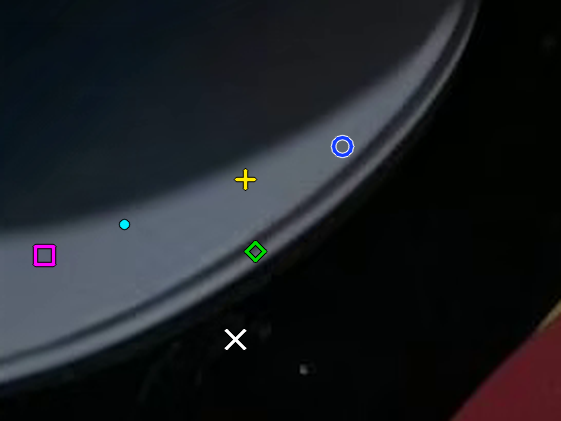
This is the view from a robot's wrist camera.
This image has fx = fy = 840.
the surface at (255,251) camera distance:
6 inches
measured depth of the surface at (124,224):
7 inches
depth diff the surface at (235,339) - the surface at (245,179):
-3 inches
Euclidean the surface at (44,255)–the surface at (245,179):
2 inches
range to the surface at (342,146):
7 inches
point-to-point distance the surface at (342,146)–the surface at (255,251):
1 inch
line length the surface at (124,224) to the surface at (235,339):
4 inches
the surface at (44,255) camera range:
8 inches
